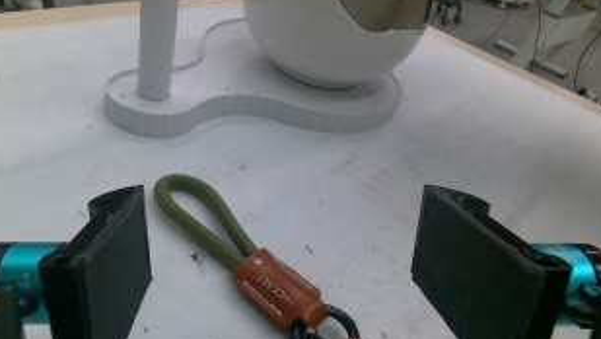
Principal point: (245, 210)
Taking the camera as the origin, where is the brown leather tag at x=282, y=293? Express it as x, y, z in mm along x right, y down, z forward. (15, 34, 172)
